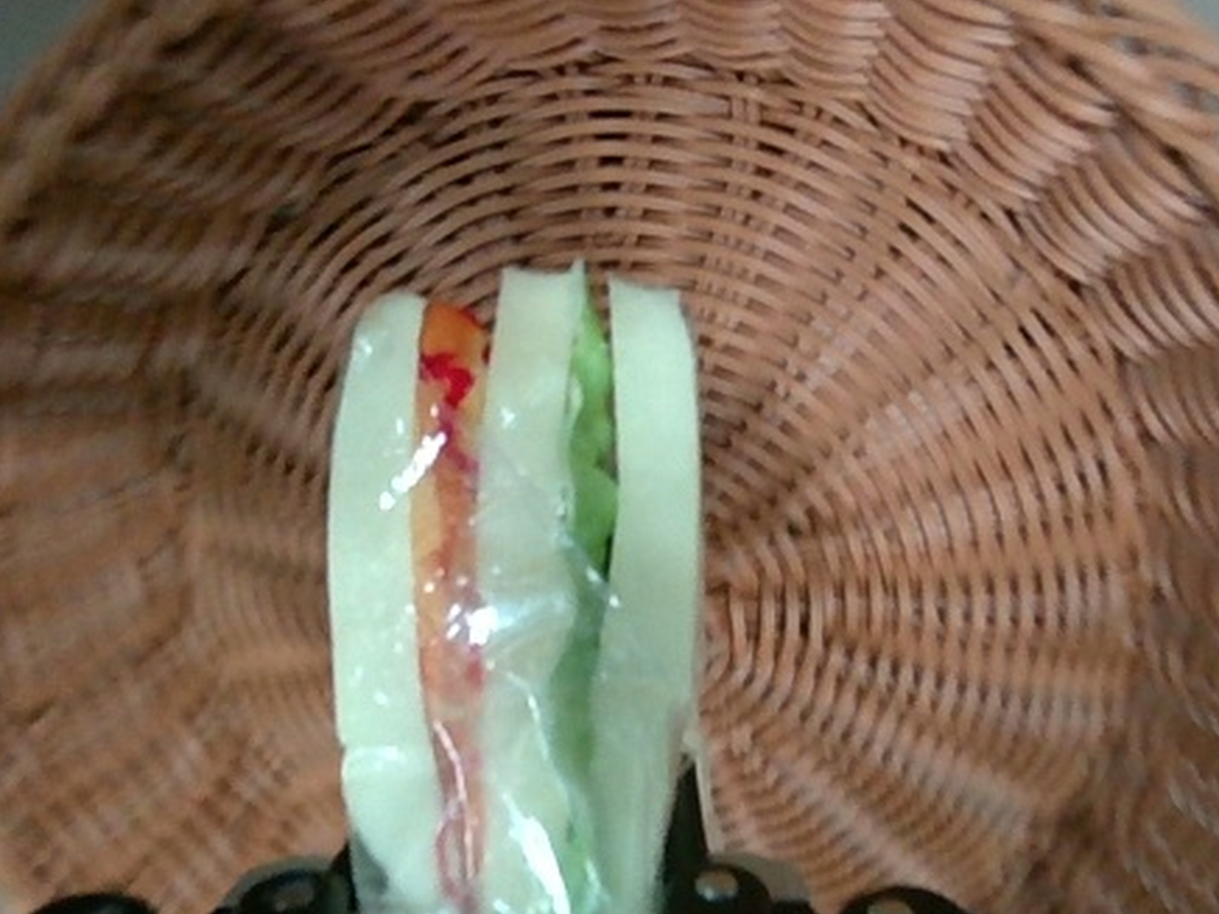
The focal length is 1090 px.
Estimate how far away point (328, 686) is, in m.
0.250
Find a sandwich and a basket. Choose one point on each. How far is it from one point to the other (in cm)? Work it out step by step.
Sandwich: pixel (515, 613), depth ≈ 12.4 cm
Basket: pixel (1041, 389), depth ≈ 21.4 cm
Difference in the image plane ≈ 9.3 cm
Depth difference = 21.4 − 12.4 = 9.0 cm
Distance = √(difference in the image plane² + depth difference²) = √(9.3² + 9.0²) = 12.9 cm
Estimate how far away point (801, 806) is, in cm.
24.5
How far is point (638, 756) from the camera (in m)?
0.123
